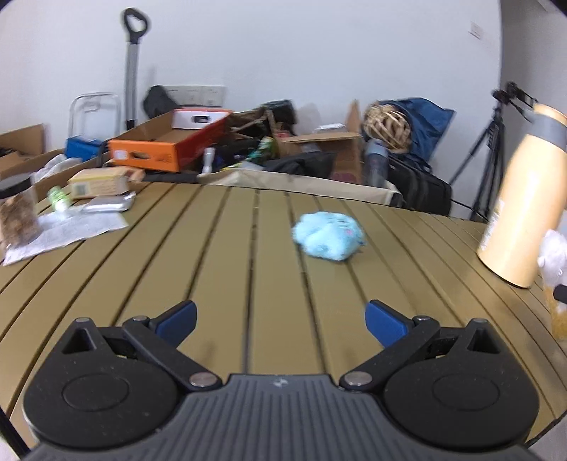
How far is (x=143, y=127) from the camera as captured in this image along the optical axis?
68.2 centimetres

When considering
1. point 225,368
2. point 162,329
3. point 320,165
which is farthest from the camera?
point 320,165

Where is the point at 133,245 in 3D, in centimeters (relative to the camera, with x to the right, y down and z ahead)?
(-19.4, 1.2, 30.6)

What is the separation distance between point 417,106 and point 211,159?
823 millimetres

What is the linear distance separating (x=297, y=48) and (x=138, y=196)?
870 mm

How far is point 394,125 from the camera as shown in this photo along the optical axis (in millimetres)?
885

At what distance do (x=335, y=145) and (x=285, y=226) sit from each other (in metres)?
0.39

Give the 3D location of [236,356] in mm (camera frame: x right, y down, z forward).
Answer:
(-35, 93, 191)

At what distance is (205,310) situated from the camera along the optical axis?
229mm

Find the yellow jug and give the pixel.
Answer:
[521,198]

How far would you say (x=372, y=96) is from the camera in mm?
962

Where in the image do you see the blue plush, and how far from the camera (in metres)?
(328, 235), 0.326 metres

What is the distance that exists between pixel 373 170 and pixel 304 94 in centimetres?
50.1

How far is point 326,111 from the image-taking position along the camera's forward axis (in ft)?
3.27

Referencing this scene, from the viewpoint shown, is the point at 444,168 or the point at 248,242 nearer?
the point at 248,242

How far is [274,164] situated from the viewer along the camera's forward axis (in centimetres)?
59.5

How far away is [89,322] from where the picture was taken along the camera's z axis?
0.08m

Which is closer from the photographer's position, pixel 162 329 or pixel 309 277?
pixel 162 329

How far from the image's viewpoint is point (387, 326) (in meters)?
0.11
